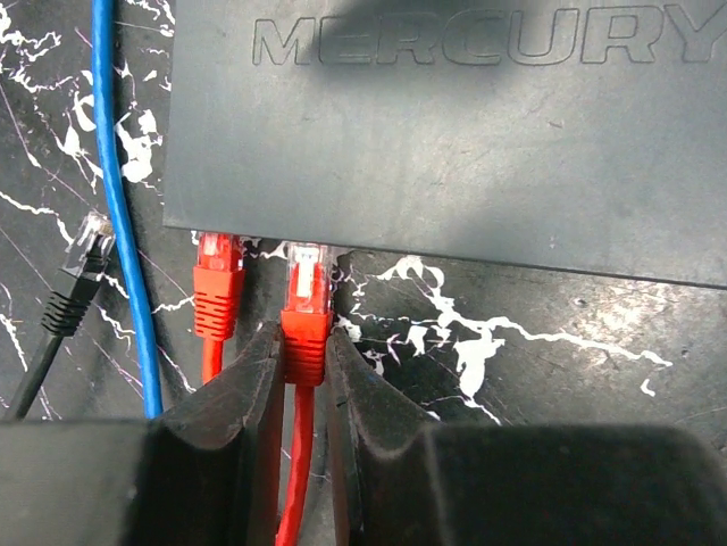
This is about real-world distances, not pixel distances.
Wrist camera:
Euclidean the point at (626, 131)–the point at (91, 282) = 16.0 centimeters
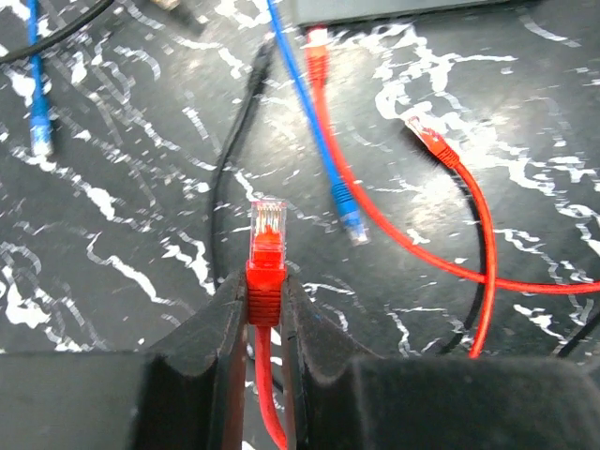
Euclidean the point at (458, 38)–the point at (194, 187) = 21.3 centimeters
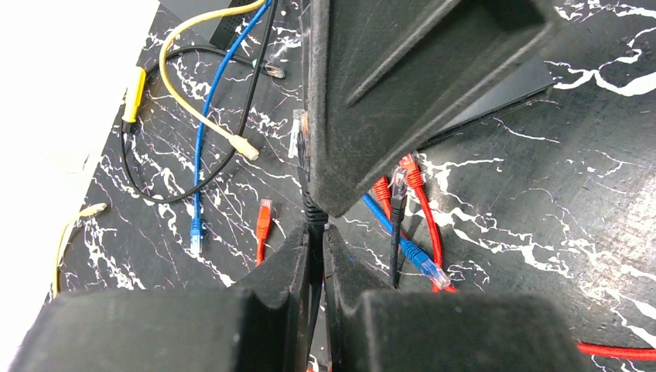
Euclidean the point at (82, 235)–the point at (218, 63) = 39.0 centimeters
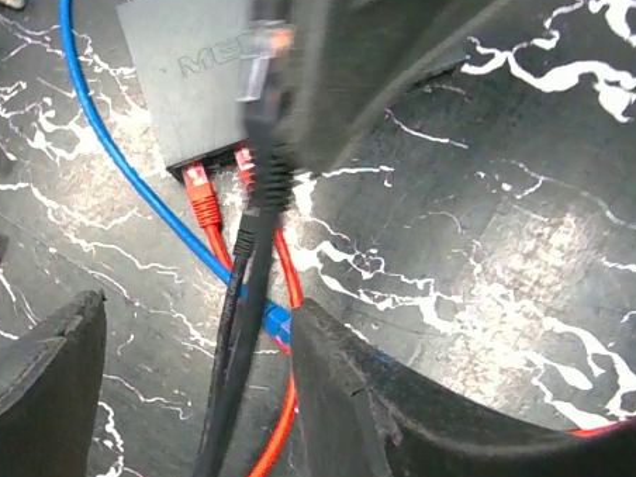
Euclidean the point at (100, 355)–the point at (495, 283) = 22.7 centimeters
